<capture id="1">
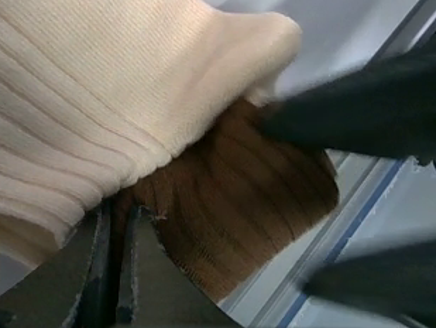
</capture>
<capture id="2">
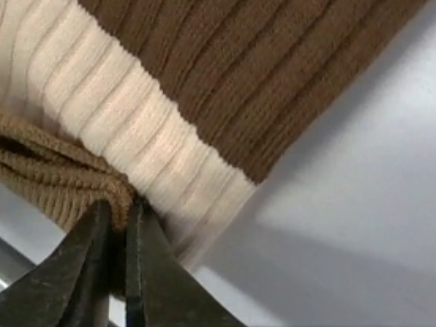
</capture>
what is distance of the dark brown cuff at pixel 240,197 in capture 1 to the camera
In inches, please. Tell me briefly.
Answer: Looks like 6.1 inches.
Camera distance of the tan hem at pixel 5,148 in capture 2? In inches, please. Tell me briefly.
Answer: About 5.9 inches.
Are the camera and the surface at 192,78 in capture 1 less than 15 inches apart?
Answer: yep
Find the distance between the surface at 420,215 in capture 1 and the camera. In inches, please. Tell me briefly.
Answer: Depth: 15.0 inches.
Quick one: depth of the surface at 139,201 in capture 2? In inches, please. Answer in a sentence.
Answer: That's 5.6 inches.
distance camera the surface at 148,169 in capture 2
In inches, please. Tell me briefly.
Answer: 5.3 inches from the camera.
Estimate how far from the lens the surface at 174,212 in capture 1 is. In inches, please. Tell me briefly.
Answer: 6.0 inches.
